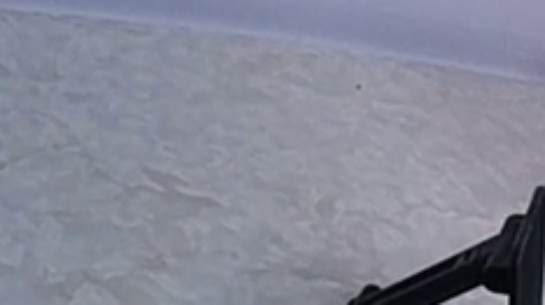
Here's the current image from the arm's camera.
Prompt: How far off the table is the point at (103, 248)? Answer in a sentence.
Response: Its height is 0.0 inches.

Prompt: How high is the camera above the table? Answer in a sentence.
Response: The camera is at 10.7 inches.

